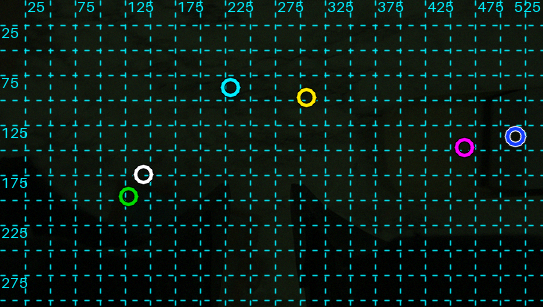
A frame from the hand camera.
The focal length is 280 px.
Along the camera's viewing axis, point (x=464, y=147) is 11 inches out.
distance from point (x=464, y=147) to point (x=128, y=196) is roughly 14 inches
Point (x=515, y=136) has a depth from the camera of 9 inches.
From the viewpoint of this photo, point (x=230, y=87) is 12 inches away.
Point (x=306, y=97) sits 12 inches from the camera.
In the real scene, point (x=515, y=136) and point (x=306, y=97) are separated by 8 inches, point to point.
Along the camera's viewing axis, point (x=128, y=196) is 12 inches out.
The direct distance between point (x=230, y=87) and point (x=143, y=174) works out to 5 inches.
